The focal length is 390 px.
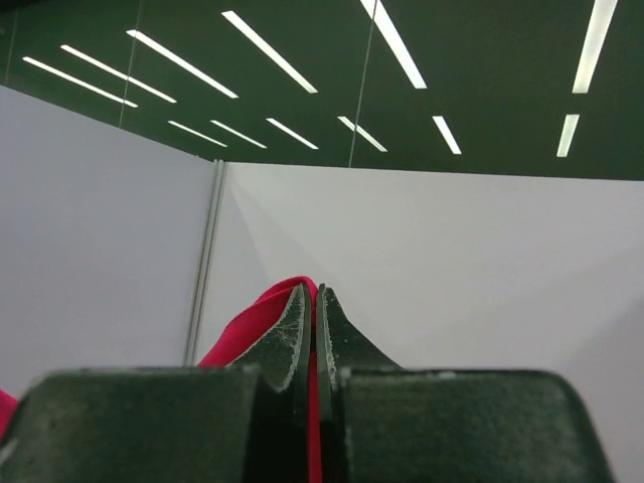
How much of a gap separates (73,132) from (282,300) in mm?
943

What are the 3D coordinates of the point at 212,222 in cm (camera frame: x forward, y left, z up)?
(123.4, 33.7, 6.1)

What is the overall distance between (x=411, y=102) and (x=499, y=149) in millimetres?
275

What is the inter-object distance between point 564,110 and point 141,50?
154.9 cm

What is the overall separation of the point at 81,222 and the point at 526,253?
99.4 cm

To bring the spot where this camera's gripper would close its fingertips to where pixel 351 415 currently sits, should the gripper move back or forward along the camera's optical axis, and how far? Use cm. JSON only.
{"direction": "back", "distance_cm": 11.5}

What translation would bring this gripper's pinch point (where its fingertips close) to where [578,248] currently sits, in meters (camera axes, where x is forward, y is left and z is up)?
(0.604, -0.500, 0.010)

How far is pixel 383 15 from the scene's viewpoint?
45.07 inches

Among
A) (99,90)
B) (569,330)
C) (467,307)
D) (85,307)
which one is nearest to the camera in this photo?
(569,330)

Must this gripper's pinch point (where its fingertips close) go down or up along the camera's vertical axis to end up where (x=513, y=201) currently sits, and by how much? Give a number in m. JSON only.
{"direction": "up", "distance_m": 0.105}

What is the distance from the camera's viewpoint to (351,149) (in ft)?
3.721

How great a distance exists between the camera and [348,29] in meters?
1.153

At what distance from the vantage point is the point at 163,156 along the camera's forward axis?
42.71 inches

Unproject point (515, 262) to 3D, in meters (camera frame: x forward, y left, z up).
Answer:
(0.805, -0.402, -0.041)

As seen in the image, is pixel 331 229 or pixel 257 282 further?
pixel 257 282

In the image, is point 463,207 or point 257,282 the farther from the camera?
point 257,282

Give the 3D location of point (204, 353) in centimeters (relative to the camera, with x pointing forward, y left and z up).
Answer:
(121.4, 35.7, -34.5)

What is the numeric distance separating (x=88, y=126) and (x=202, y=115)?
554 mm

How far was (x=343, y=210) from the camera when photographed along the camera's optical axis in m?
1.008

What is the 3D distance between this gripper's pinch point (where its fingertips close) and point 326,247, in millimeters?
878

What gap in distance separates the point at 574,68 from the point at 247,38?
0.989m

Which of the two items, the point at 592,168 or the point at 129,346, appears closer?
the point at 592,168

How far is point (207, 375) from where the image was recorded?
3.4 cm

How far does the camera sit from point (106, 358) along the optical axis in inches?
40.11

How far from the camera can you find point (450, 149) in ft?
3.430

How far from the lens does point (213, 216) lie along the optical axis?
123.4 cm

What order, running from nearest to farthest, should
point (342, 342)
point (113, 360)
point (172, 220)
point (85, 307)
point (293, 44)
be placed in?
point (342, 342) → point (85, 307) → point (113, 360) → point (172, 220) → point (293, 44)
